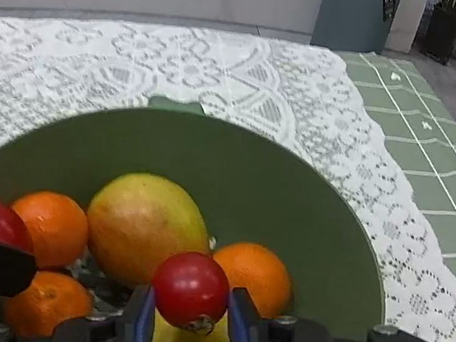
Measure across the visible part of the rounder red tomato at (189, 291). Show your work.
Actual span ≈ 2.6 cm
Edge pixels: (182, 329), (198, 252)
Span in the image = √((198 - 182)² + (329 - 252)²) = 79 px
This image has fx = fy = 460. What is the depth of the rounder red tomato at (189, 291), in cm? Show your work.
Distance from the camera = focal length · actual span / span in the image = 460 · 2.6 / 79 = 15.1 cm
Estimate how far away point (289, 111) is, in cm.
41.9
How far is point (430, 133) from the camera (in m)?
0.432
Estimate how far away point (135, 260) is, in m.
0.225
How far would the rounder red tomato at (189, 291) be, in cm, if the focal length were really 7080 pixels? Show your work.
Distance from the camera = focal length · actual span / span in the image = 7080 · 2.6 / 79 = 233.0 cm
